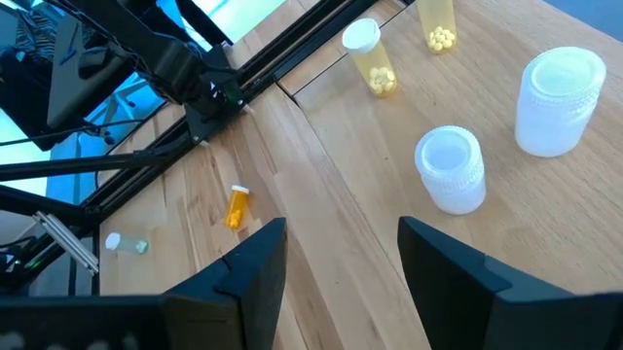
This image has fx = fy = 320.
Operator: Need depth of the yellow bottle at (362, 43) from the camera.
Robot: Somewhere near 21.8 centimeters.
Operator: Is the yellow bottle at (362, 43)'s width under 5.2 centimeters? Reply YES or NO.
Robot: YES
